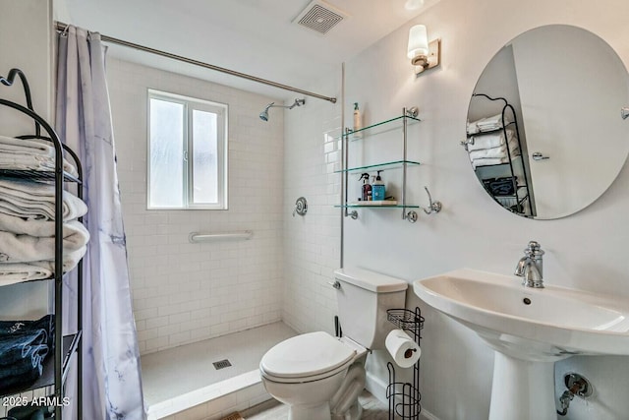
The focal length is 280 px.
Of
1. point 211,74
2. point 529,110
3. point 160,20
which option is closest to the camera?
point 529,110

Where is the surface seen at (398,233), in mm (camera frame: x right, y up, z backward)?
(502, -141, -1660)

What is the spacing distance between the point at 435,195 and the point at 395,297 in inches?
23.6

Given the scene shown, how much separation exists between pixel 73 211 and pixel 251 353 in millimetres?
1791

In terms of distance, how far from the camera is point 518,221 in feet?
3.83

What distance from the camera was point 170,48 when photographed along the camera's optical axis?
195 centimetres

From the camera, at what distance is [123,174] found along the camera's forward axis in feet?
6.97

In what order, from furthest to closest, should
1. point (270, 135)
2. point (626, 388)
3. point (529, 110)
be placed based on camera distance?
point (270, 135)
point (529, 110)
point (626, 388)

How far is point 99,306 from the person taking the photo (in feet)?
4.21

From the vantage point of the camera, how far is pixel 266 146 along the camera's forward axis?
9.07 feet

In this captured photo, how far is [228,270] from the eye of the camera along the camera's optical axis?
2580 mm

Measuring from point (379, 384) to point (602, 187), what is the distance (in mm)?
1530

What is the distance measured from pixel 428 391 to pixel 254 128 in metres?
2.44

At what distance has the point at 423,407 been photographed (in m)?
1.52

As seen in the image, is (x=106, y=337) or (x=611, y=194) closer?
(x=611, y=194)

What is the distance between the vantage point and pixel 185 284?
2.37 meters

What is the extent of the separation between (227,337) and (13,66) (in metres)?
2.27

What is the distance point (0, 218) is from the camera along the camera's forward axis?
763 millimetres

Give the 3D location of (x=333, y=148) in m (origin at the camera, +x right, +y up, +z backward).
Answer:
(0.15, 0.49, -2.19)

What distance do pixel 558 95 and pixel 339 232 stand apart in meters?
1.42

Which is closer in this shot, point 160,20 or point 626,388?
point 626,388

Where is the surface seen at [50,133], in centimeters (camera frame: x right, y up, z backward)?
(-71, 21, -75)

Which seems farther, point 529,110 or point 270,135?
point 270,135
